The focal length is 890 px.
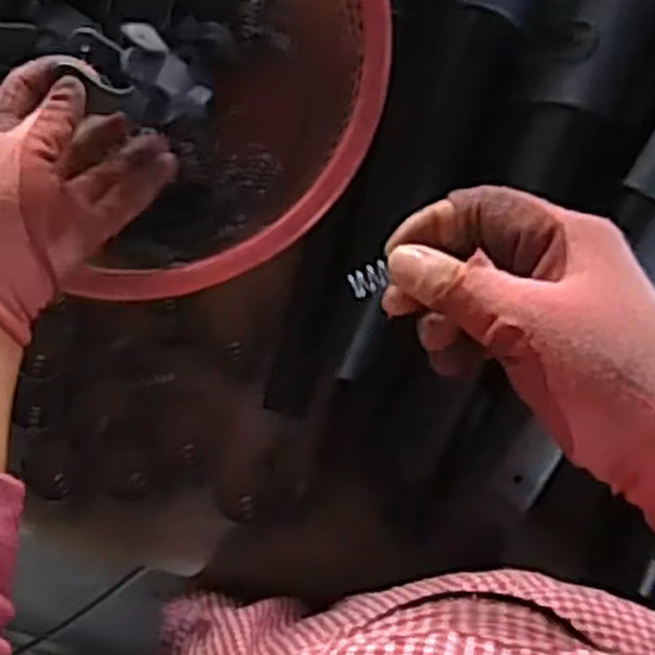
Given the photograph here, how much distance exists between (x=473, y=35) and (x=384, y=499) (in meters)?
0.288

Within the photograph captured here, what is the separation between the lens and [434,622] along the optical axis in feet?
1.120

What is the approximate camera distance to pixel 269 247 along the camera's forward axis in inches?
20.23

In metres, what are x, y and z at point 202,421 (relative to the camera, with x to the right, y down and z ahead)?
(-0.083, 0.062, 0.580)

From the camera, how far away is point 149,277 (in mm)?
498

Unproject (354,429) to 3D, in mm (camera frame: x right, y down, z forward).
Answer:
(15, 65, 573)

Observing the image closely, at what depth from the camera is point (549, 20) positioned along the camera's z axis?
57.6 cm

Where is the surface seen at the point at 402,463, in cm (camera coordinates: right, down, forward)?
(4.3, 8.3, 56.0)

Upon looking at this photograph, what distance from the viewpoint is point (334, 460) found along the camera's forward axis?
22.70 inches

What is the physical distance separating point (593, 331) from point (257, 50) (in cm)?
36.0

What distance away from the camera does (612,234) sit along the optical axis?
1.156ft

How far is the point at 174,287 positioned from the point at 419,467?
186mm

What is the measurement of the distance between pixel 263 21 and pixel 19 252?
0.283 m

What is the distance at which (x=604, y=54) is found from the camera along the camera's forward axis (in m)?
0.527

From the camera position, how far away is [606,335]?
1.056 feet

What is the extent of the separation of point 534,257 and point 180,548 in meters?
0.334

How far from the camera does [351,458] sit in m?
0.573
